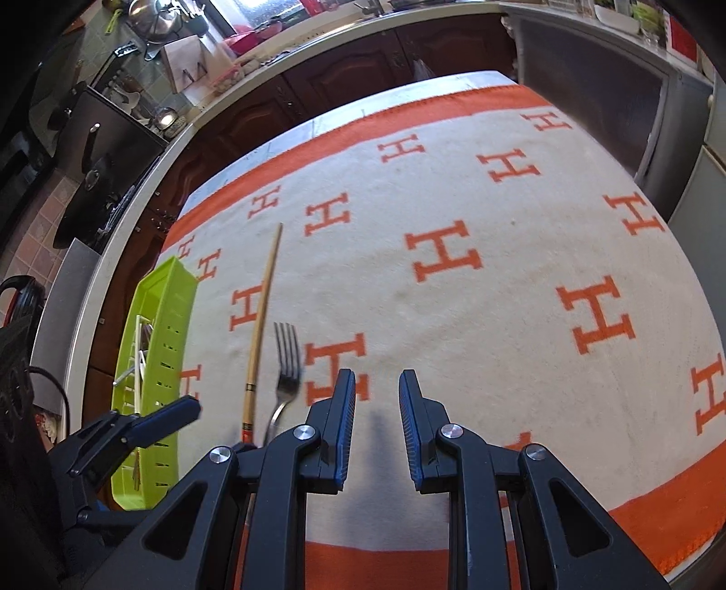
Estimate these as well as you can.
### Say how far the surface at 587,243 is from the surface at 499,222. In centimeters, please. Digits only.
6.9

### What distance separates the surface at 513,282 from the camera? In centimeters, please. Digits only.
16.2

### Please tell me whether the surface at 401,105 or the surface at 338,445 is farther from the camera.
surface at 401,105

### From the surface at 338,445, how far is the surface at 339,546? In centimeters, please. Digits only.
11.9

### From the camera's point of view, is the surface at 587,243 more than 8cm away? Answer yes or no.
Yes.

